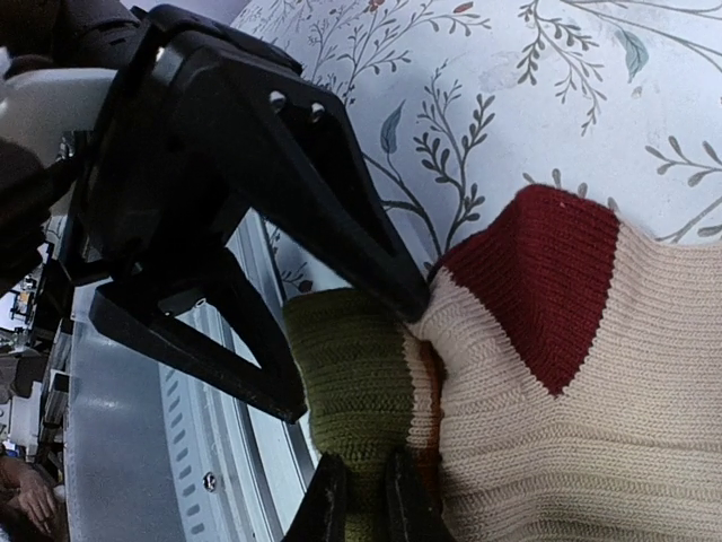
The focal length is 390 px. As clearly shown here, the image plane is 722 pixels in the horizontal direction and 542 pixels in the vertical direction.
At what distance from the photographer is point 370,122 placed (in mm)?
171

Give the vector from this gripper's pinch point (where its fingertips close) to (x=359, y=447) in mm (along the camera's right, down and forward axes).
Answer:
(-2, -10, -9)

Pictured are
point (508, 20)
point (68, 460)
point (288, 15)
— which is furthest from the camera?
point (68, 460)

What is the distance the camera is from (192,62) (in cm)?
7.1

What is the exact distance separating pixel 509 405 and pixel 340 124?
0.307ft

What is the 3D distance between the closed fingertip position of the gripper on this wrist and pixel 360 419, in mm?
18

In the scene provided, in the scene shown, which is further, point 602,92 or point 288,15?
point 288,15

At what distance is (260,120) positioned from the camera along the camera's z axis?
0.247 ft

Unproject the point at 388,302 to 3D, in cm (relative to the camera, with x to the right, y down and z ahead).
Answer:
(0.6, 0.8, 9.4)

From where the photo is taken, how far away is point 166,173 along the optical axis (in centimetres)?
9.4

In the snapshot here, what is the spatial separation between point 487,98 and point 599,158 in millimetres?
52

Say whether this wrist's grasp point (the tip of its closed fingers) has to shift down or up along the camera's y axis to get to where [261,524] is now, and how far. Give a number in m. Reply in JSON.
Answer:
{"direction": "down", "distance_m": 0.057}

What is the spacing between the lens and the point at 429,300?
98mm

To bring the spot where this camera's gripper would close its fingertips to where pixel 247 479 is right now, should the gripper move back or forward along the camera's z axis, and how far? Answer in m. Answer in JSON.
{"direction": "forward", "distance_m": 0.055}

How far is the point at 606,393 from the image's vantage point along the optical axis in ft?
0.240

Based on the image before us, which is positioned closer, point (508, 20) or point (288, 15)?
point (508, 20)

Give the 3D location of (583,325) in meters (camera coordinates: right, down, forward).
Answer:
(0.051, 0.013, 0.078)

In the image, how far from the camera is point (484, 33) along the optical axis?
14.3 centimetres

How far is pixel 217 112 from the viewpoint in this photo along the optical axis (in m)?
0.075

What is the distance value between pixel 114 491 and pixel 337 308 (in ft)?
1.028

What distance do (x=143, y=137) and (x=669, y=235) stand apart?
0.449ft

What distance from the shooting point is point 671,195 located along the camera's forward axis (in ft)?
0.265

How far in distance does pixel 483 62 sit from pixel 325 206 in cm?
10.6

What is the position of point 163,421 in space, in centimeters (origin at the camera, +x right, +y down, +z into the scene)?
(-12.8, 9.8, 21.0)

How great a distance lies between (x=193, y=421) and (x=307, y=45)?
0.261 meters

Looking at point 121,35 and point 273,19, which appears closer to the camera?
point 121,35

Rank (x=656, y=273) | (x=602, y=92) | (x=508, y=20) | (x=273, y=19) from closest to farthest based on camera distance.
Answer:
(x=656, y=273) < (x=602, y=92) < (x=508, y=20) < (x=273, y=19)
